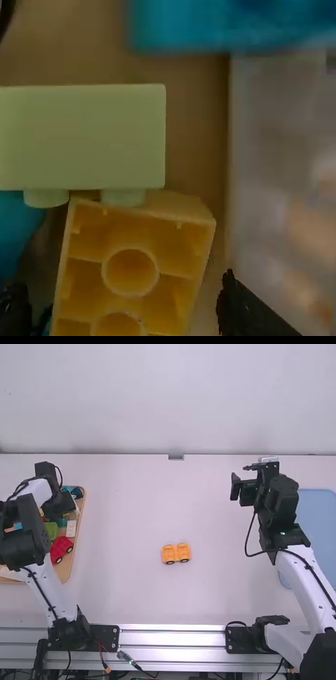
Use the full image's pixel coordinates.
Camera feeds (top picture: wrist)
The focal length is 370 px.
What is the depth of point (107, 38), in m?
0.098
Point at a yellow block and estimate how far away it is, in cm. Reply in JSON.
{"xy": [124, 292], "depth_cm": 8.2}
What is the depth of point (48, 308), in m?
0.110
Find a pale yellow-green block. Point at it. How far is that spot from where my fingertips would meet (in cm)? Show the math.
Where the fingertips would meet: pixel (119, 302), depth ≈ 9.5 cm
Pale yellow-green block: pixel (77, 138), depth ≈ 6.8 cm
Forward = object depth - fingertip depth = 6.8 - 9.5 = -2.7 cm
Right of the fingertips ≈ -0.8 cm
Down from the fingertips ≈ -4.0 cm
Distance = √(forward² + right² + down²) = √((-2.7)² + (-0.8)² + (-4.0)²) = 4.9 cm
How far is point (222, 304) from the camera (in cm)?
9.2
